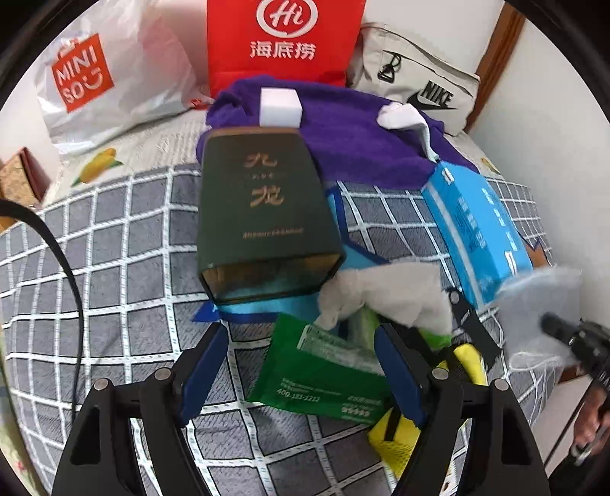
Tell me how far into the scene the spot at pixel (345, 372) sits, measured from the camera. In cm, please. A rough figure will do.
The spot at pixel (345, 372) has a depth from the camera of 12 centimeters.

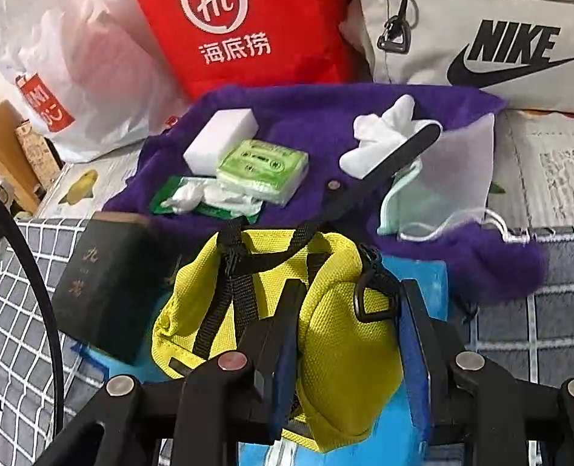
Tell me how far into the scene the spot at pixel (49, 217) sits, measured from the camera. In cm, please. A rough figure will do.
The spot at pixel (49, 217) has a depth from the camera of 48 centimeters.

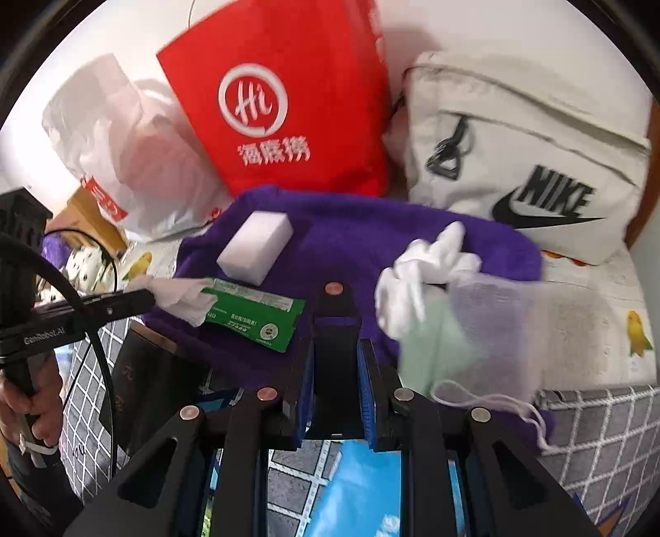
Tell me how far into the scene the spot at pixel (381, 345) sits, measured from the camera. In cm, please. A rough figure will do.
The spot at pixel (381, 345) has a depth from the camera of 19 centimeters.

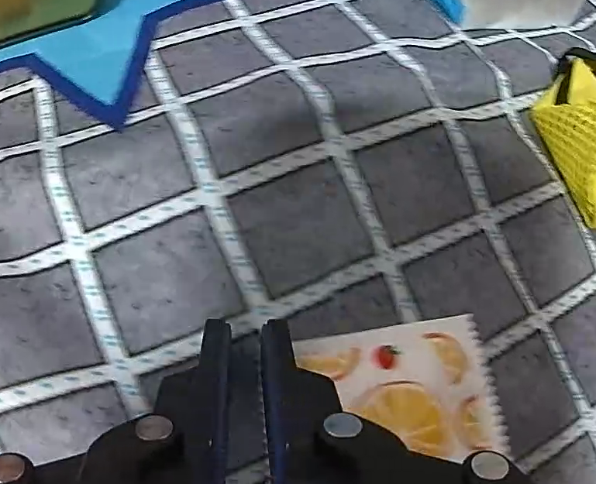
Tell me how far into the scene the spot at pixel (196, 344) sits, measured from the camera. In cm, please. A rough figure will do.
The spot at pixel (196, 344) has a depth from the camera of 12 centimeters.

